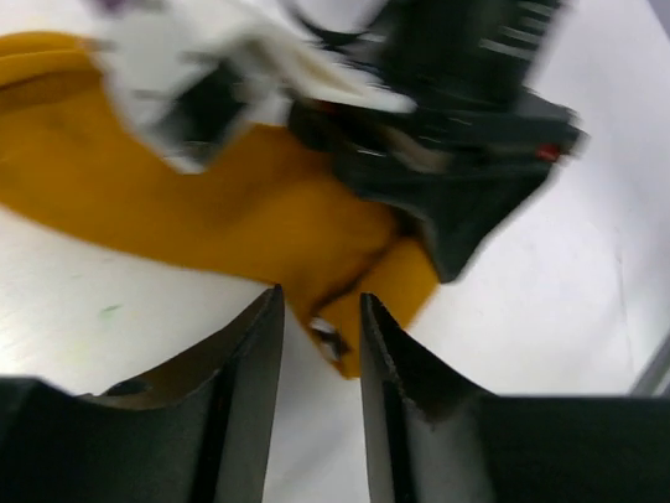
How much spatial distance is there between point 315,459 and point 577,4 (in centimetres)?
39.7

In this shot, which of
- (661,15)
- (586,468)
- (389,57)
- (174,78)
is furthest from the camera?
(661,15)

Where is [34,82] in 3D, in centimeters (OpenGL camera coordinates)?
(-11.8, 6.7, -18.9)

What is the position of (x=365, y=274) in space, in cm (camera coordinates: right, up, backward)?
(1.5, -1.1, -23.2)

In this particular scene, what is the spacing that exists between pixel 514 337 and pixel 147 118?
0.236 meters

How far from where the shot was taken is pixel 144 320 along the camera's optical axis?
19.6 cm

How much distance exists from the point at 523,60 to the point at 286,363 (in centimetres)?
15.3

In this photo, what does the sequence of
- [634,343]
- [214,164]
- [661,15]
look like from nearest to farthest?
[214,164]
[634,343]
[661,15]

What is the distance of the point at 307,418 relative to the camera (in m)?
0.217

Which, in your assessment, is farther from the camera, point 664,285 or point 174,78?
point 664,285

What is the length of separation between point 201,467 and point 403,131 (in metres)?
0.106

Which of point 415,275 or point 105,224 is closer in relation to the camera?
point 105,224

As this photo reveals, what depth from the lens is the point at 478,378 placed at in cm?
26.3

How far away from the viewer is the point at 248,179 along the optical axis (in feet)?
0.731

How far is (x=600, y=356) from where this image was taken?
309 mm

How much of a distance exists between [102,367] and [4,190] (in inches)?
3.01

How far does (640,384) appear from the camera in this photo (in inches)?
12.63

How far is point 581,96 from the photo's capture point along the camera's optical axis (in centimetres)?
36.0

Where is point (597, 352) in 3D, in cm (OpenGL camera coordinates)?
(16.9, -6.5, -30.9)

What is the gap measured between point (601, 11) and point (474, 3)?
0.341m

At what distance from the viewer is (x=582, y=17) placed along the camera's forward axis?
0.384 metres

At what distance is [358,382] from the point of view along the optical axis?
0.758ft

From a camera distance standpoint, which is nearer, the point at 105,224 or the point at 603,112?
the point at 105,224
